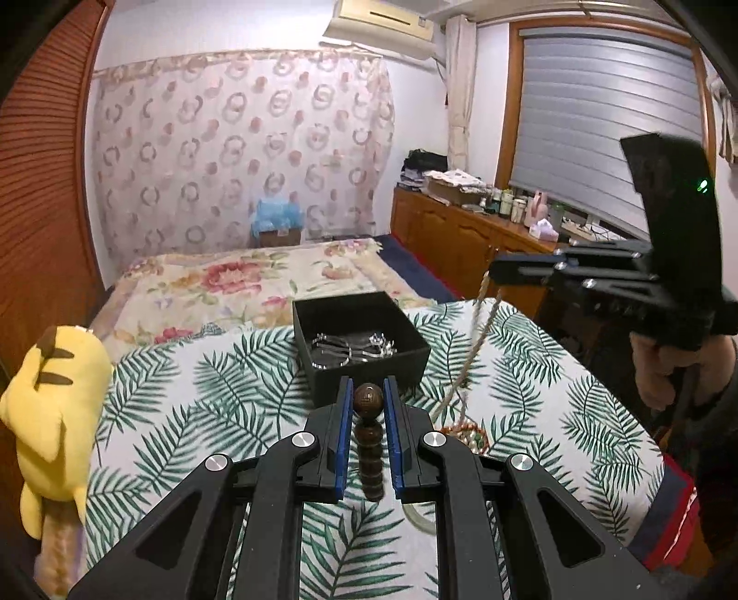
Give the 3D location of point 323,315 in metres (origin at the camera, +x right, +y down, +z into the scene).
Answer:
(-0.059, 0.002, 0.365)

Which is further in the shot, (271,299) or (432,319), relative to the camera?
(271,299)

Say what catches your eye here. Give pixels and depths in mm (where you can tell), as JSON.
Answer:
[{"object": "brown wooden bead strand", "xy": [369, 443]}, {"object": "black box", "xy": [369, 365], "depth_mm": 271}, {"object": "leaf-print tabletop", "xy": [194, 416], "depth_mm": 244}, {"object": "pearl necklace", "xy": [476, 345]}]

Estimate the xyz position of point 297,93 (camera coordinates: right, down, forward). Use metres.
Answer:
(-0.506, -1.562, 1.510)

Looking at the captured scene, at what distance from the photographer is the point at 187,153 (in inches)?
55.35

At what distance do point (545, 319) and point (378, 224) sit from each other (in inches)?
61.51

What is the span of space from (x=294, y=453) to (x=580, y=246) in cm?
21.2

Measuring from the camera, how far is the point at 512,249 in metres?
1.368

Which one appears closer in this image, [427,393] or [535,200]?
[427,393]

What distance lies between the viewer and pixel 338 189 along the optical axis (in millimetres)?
2033

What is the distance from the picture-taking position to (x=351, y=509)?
19.3 cm

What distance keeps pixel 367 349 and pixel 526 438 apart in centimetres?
22.7

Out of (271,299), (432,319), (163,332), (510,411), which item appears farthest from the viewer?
(271,299)

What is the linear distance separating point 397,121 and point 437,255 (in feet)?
3.865

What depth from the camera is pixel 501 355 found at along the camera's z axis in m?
0.384

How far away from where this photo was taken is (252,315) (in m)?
0.867

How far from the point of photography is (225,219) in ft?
5.865

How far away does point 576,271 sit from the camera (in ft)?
0.406
